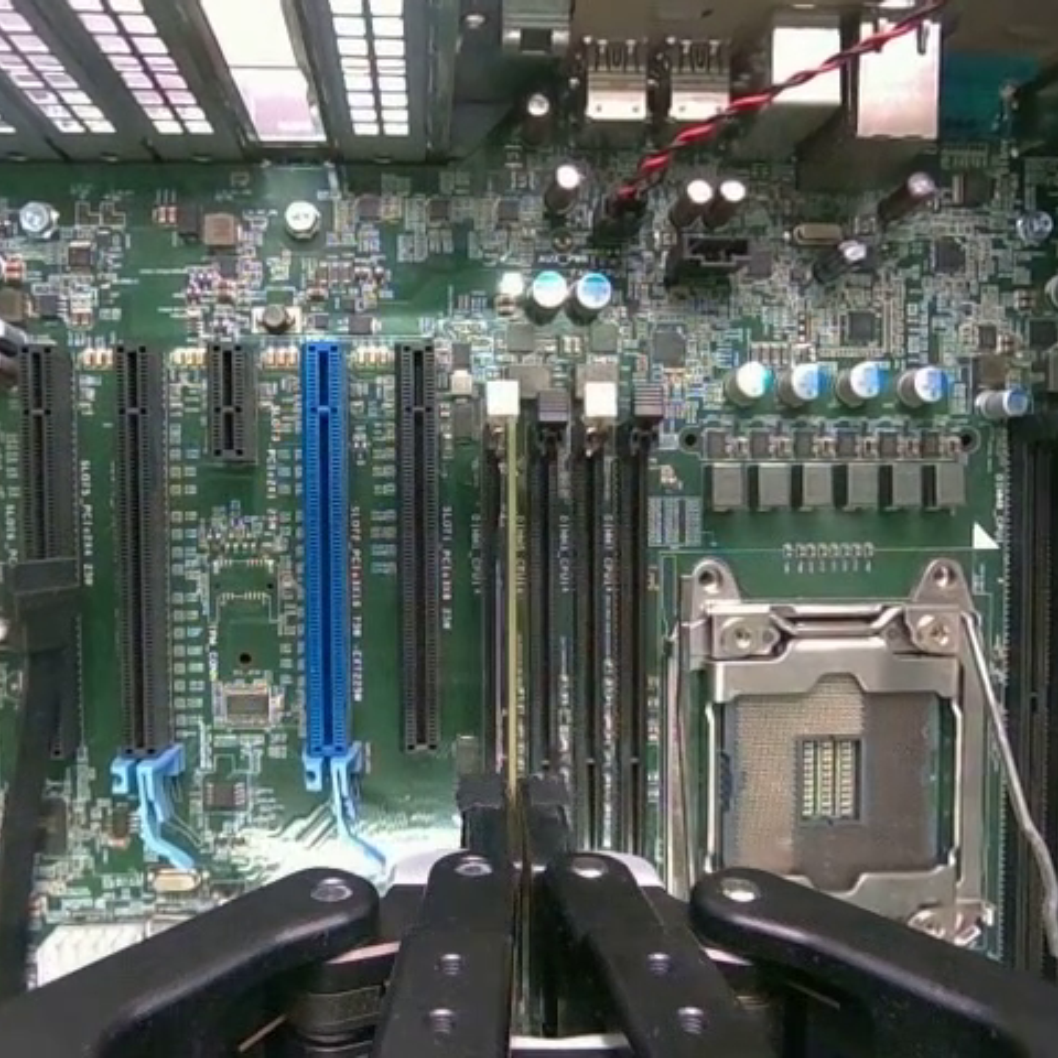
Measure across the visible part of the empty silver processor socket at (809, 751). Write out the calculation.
Physical span ≈ 6.8 cm
Edge pixels: (702, 751), (984, 751)
Span in the image = 984 − 702 = 282 px
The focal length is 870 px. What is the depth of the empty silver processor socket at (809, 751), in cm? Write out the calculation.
Depth = focal length × physical span ÷ span in the image = 870 × 6.8 ÷ 282 = 21.0 cm
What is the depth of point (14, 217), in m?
0.19
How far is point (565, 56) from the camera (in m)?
0.18
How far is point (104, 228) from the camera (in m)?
0.19
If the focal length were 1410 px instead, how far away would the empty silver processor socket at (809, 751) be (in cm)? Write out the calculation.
Depth = focal length × physical span ÷ span in the image = 1410 × 6.8 ÷ 282 = 34.0 cm
